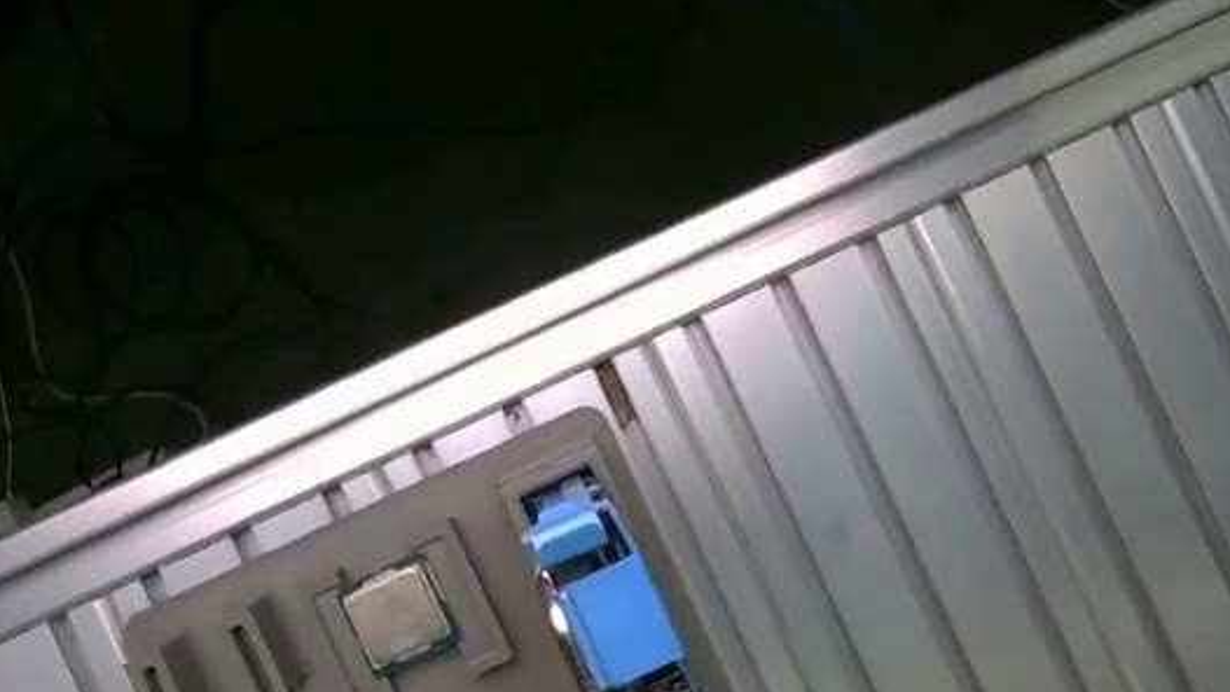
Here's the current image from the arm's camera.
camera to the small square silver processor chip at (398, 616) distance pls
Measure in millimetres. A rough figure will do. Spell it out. three hundred forty-eight millimetres
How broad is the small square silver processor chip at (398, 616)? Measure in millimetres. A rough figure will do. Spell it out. thirty-four millimetres
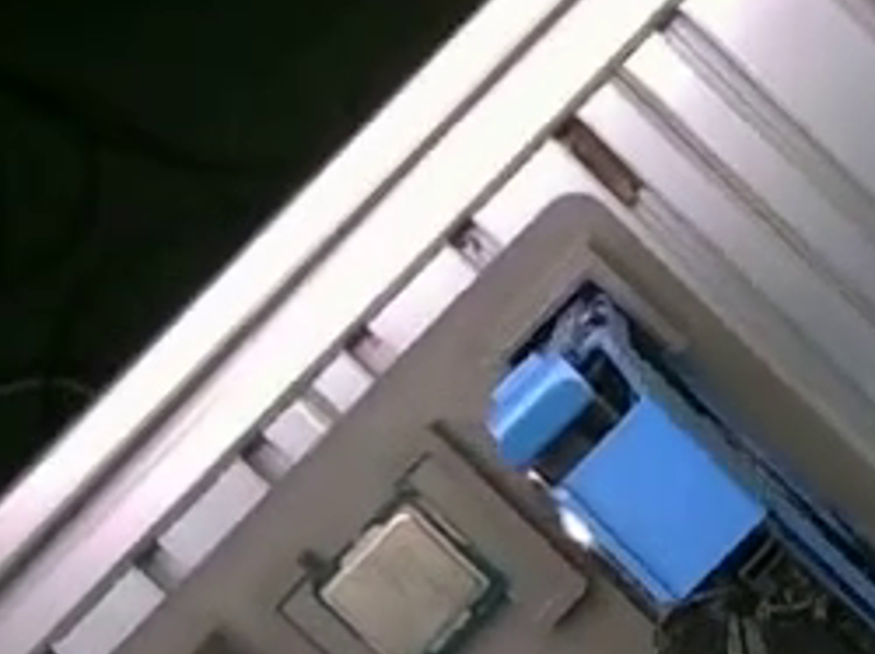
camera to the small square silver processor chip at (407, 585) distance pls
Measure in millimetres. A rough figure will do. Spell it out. three hundred forty-eight millimetres
